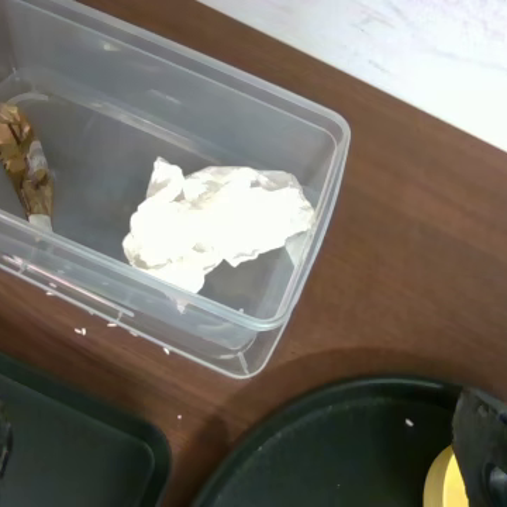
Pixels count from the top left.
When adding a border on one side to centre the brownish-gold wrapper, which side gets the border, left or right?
Left
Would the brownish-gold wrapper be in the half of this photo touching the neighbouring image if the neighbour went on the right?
No
